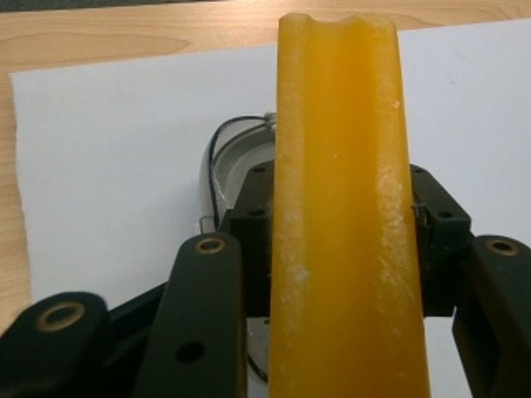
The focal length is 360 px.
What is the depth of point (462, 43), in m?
0.296
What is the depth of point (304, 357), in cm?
7.0
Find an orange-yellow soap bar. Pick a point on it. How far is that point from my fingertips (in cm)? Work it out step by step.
Where the fingertips would meet: pixel (342, 223), depth ≈ 11.4 cm
Orange-yellow soap bar: pixel (347, 327), depth ≈ 7.2 cm
Ahead = object depth − fingertip depth = 7.2 − 11.4 = -4.2 cm
Right of the fingertips ≈ -0.2 cm
Down from the fingertips ≈ 1.8 cm
Distance = √(ahead² + right² + down²) = √((-4.2)² + (-0.2)² + 1.8²) = 4.6 cm
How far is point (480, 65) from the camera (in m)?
0.291
